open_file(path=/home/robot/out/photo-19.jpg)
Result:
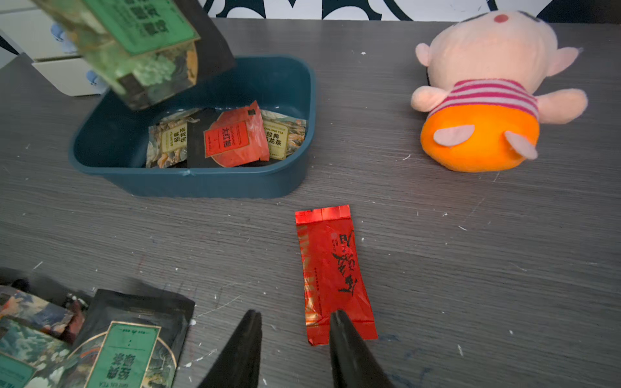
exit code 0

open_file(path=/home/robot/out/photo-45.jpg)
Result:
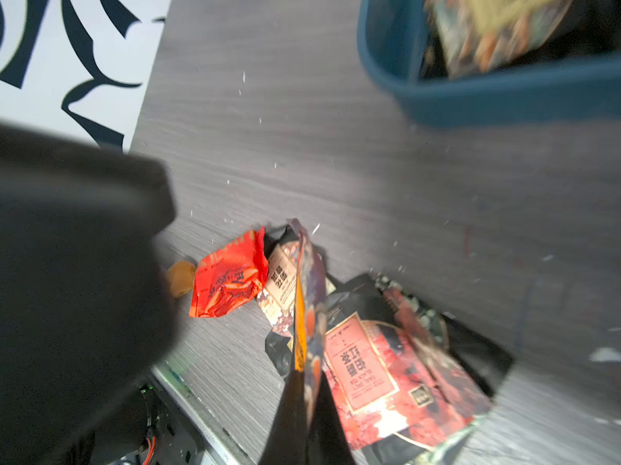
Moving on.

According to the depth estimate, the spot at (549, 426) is 13.5 cm from the camera.
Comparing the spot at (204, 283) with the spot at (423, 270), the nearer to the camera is the spot at (423, 270).
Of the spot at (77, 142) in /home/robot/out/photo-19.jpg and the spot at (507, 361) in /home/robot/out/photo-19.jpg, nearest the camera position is the spot at (507, 361) in /home/robot/out/photo-19.jpg.
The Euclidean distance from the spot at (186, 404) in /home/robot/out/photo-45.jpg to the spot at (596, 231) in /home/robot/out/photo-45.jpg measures 36.3 cm.
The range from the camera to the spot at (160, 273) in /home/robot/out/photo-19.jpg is 20.9 cm.
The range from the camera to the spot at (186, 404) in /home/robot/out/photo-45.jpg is 28.0 cm.
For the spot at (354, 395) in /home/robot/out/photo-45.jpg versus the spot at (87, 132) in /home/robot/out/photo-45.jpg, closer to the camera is the spot at (354, 395) in /home/robot/out/photo-45.jpg.
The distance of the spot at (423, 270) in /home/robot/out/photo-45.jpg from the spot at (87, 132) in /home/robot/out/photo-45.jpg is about 55.8 cm.
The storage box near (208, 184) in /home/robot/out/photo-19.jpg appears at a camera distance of 20.5 cm.
